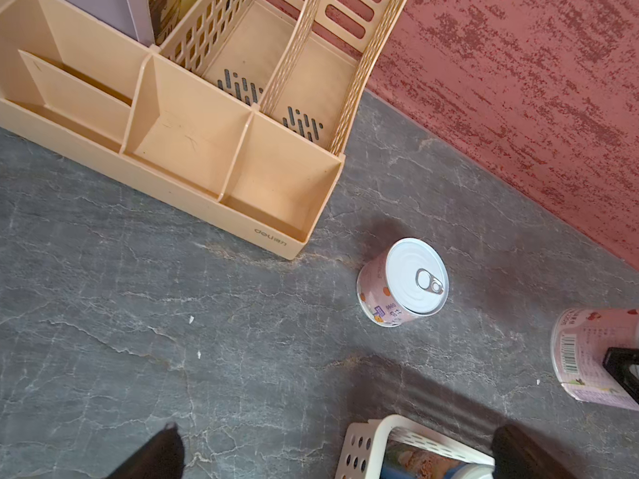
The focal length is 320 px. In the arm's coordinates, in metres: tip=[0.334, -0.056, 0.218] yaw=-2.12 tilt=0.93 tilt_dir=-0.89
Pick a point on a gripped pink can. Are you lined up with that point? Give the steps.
Gripped pink can: at (587, 353)
Where the gripper would land if lowered straight down: (235, 416)
Error right in the image ≈ 0.236 m
Error up in the image ≈ 0.041 m
Image right, in the arm's axes = (cos(yaw), sin(yaw)) = (cos(-2.12), sin(-2.12)) = (-0.522, -0.853)
Image up, in the arm's axes = (-sin(yaw), cos(yaw)) = (0.853, -0.522)
Move = error right × image right + error up × image up = 0.236 × (-0.522, -0.853) + 0.041 × (0.853, -0.522) = (-0.088, -0.223) m
Goal = tip + move = (0.334, -0.056) + (-0.088, -0.223) = (0.246, -0.279) m
Distance to move = √((-0.088)² + (-0.223)²) = 0.240 m
Lined up (within 0.02 m)? 0.240 ≥ 0.02, so no
